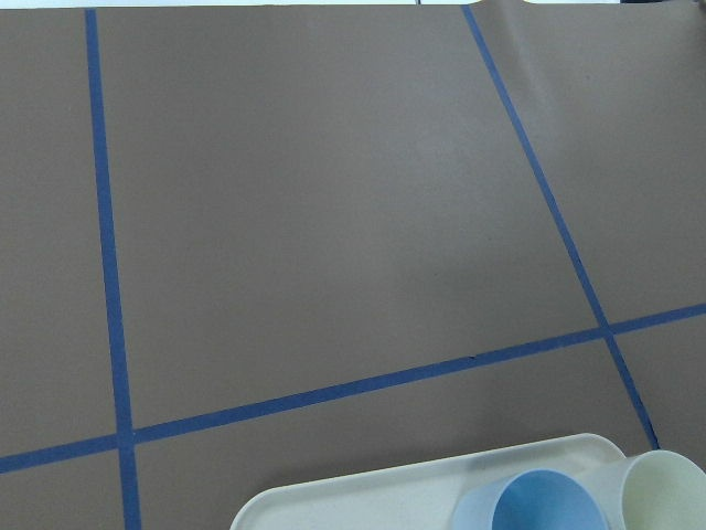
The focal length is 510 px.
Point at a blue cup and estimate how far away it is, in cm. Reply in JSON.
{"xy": [535, 499], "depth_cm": 35.2}
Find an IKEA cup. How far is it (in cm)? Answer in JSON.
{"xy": [653, 490], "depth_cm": 35.7}
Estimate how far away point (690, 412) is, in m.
0.443
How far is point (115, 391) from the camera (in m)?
0.357
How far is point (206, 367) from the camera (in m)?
0.376
